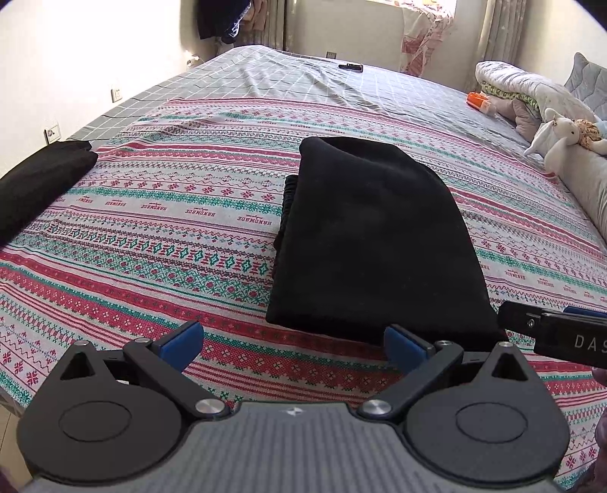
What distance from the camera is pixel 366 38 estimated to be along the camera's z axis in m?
1.828

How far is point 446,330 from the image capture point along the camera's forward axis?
17.1cm

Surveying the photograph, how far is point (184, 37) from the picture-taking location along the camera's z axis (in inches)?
61.98

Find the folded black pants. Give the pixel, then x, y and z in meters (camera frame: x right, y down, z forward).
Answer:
[376,243], at (0.060, -0.012, 0.205)

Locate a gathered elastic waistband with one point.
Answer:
(286, 205)

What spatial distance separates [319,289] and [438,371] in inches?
4.18

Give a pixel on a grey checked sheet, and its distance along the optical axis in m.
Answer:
(288, 76), 0.882 m

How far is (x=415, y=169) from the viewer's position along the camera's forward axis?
0.937 feet

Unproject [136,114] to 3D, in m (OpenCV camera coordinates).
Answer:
(-0.427, -0.391, 0.604)

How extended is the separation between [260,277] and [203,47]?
250.1cm

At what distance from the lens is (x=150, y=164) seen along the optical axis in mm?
416

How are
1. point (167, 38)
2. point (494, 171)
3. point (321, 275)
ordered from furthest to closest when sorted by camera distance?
1. point (167, 38)
2. point (494, 171)
3. point (321, 275)

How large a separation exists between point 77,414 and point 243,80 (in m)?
1.009

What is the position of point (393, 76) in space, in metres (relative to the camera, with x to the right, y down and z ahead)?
(0.488, -0.914, 1.142)

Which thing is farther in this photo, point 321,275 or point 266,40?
point 266,40

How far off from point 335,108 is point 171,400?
72.0 centimetres

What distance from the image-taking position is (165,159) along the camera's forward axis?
427mm

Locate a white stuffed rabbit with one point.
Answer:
[558, 133]

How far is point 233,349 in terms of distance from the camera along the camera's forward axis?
225 mm

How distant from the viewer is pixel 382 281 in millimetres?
187

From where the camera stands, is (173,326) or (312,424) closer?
(312,424)
